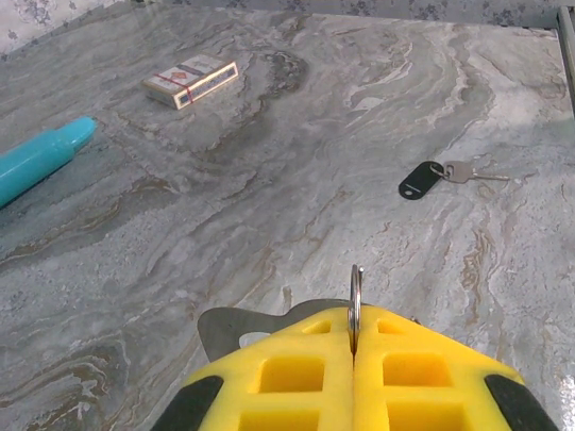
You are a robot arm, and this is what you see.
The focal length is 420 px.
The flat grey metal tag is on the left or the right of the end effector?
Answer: left
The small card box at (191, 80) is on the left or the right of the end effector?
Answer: left
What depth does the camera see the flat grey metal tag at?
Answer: 25.5 cm
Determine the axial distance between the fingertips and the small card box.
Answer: 38.2 cm
